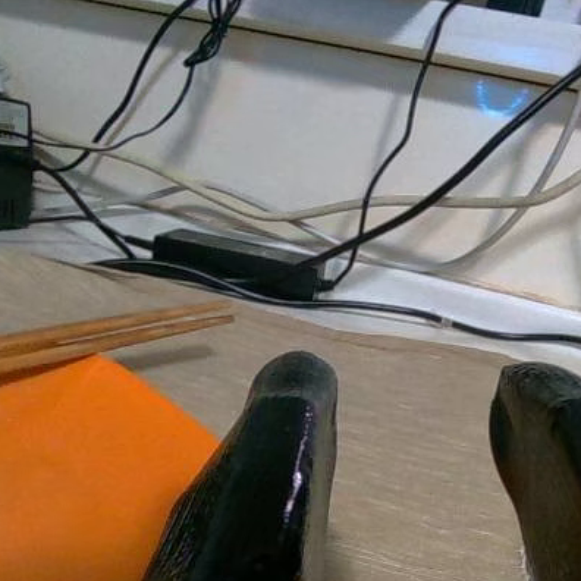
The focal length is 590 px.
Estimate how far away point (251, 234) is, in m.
0.52
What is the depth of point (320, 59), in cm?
49.0
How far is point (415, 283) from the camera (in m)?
0.51
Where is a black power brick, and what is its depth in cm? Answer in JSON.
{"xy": [242, 263], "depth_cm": 47.3}
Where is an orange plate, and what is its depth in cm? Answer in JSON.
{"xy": [43, 479], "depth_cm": 18.9}
